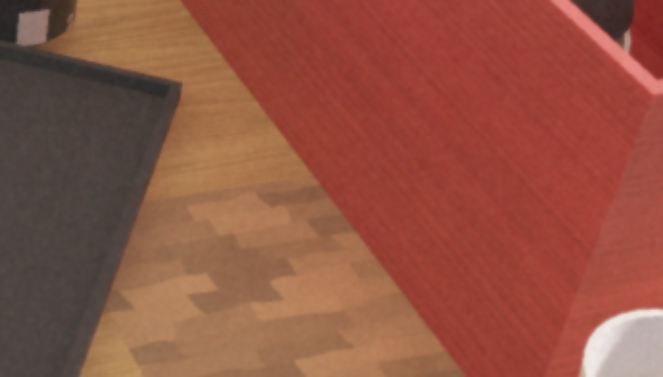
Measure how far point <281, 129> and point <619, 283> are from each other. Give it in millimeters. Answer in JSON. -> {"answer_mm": 232}
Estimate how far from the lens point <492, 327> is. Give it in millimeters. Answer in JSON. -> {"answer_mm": 643}
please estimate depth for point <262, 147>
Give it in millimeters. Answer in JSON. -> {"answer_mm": 769}
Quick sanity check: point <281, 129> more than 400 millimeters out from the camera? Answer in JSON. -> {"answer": true}
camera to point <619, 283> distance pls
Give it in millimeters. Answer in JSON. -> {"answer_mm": 602}
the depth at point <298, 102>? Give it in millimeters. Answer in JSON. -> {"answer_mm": 761}
